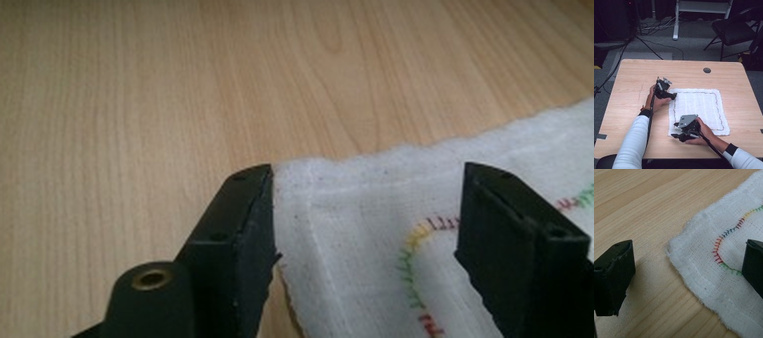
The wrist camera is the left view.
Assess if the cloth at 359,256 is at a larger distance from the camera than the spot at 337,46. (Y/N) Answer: N
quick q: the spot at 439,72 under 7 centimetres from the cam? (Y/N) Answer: N
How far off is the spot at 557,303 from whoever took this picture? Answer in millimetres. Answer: 66 millimetres
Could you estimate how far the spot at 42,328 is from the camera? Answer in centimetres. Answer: 11.4 centimetres
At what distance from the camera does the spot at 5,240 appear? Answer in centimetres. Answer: 12.5 centimetres
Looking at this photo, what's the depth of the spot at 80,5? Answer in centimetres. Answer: 16.7 centimetres
